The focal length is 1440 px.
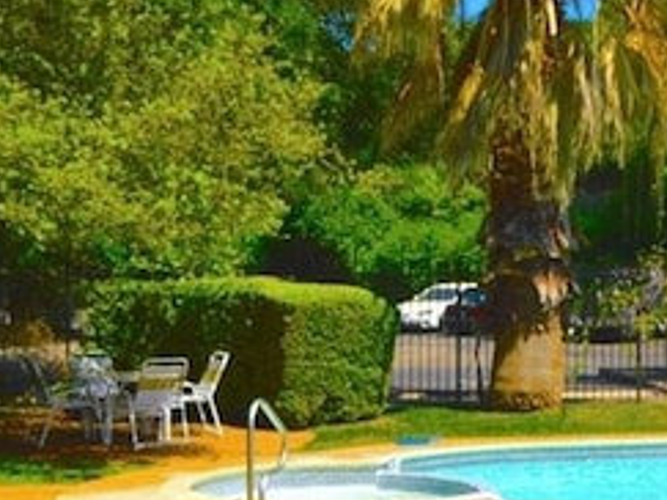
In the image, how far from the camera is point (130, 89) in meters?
15.5

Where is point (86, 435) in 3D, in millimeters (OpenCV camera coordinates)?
(-2840, 2156, 17123)

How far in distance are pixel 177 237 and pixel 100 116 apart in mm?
1899

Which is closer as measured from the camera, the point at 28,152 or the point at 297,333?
the point at 28,152

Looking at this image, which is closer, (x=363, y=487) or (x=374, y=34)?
(x=363, y=487)

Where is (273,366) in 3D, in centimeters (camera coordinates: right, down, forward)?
(-72, 141, 1757)

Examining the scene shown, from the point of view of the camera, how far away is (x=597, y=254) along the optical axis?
46.7 meters

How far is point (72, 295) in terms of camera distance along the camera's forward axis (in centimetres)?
2146

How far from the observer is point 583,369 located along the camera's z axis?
25473 millimetres

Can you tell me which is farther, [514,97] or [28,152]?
[514,97]

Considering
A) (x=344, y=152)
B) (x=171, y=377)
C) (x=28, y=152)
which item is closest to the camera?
(x=28, y=152)

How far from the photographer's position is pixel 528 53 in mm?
16900

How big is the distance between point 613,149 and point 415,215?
77.6ft

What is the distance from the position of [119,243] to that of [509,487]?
4.61 m

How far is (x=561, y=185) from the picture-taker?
1755 cm

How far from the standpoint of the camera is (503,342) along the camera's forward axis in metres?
18.7

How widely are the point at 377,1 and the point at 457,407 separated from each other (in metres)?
5.67

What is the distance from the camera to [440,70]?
1775 centimetres

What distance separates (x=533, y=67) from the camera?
16.9 m

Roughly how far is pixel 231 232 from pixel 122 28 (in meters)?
2.76

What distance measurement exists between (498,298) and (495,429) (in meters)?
2.00

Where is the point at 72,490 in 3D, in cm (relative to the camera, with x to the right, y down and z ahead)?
(-232, 216, 1324)

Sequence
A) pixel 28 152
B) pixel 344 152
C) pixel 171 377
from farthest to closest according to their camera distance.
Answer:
pixel 344 152
pixel 171 377
pixel 28 152
